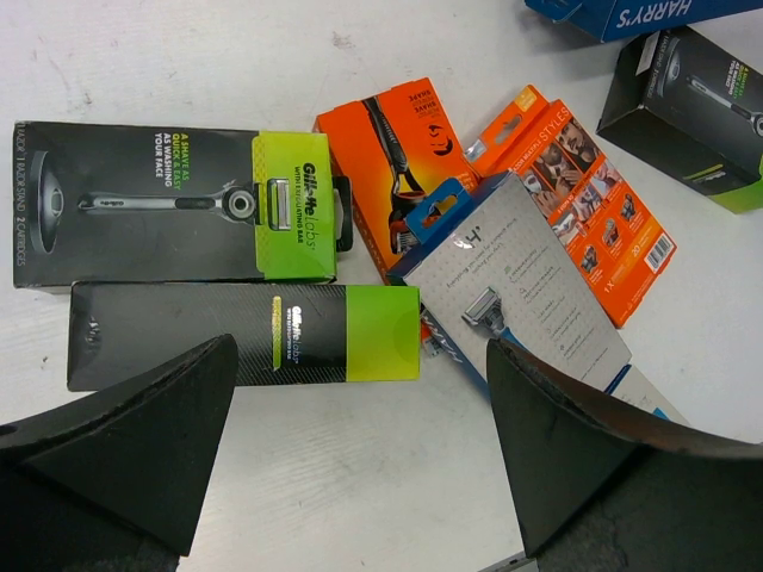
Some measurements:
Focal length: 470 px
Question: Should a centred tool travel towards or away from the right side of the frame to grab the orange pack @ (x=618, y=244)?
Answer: Towards

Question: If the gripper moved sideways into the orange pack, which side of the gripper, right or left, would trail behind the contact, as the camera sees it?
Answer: Left

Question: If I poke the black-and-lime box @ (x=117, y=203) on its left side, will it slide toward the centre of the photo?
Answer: Yes

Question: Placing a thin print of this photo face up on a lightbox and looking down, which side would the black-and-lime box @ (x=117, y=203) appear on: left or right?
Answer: Left

